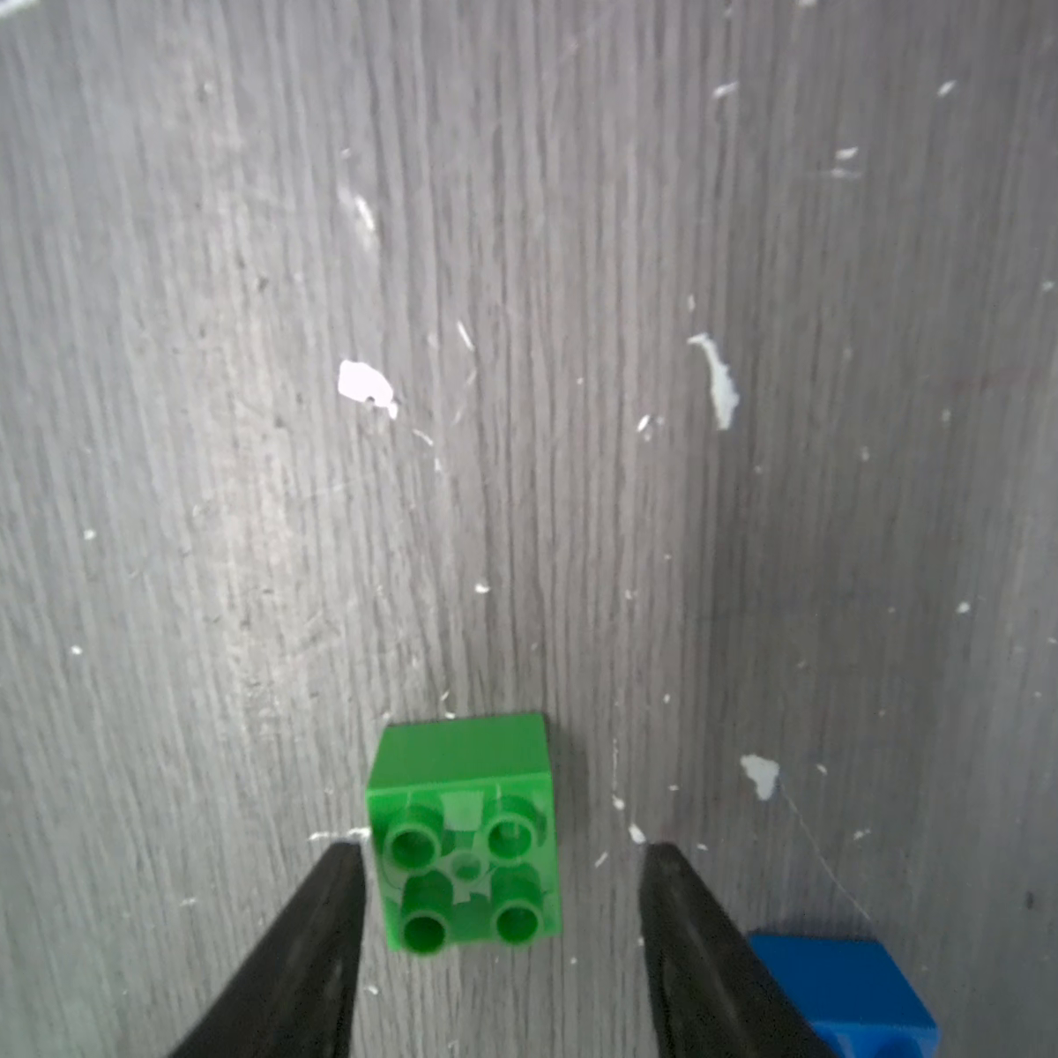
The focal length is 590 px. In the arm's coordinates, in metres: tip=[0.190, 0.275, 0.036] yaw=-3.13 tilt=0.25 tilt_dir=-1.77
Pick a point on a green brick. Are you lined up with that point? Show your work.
Green brick: pixel (467, 843)
Where the gripper would land: (527, 861)
Offset right in the picture ≈ -0.009 m
Offset up in the picture ≈ 0.001 m
Picture right, in the arm's axes = (cos(yaw), sin(yaw)) = (cos(-3.13), sin(-3.13)) = (-1.000, -0.012)
Picture up, in the arm's axes = (-sin(yaw), cos(yaw)) = (0.012, -1.000)
Move = offset right × picture right + offset up × picture up = -0.009 × (-1.000, -0.012) + 0.001 × (0.012, -1.000) = (0.009, -0.001) m
Goal = tip + move = (0.190, 0.275) + (0.009, -0.001) = (0.199, 0.274) m
Length of the move = √(0.009² + (-0.001)²) = 0.009 m
Lined up (within 0.02 m)? 0.009 < 0.02, so yes
